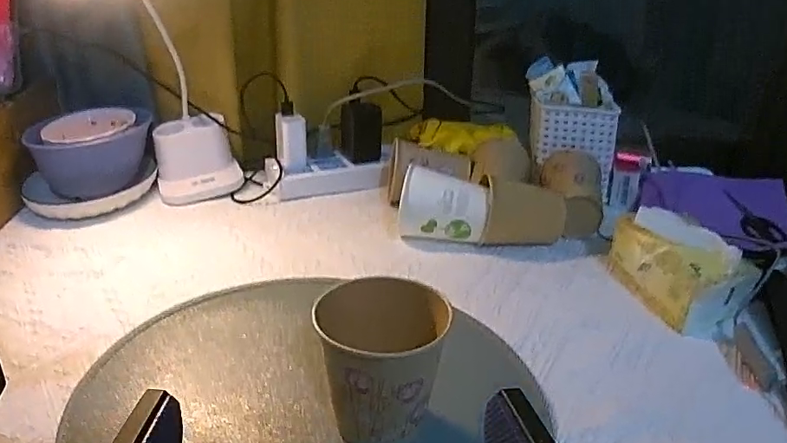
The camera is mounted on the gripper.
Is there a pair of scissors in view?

Yes, there are dark scissors on the right.

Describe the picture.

A brown paper cup stands on a round mat between two gripper fingers, with more paper cups, stacked bowls, a lamp, a power strip, a white basket and a tissue pack on the white-covered table behind it.

How far should the jaws open to grab the brown paper cup seen at column 381, row 371?

Approximately 6.1 cm

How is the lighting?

Dim, with a warm glow on the left

Looking at this picture, how long is the brown paper cup seen at column 381, row 371?

Approximately 9.0 cm

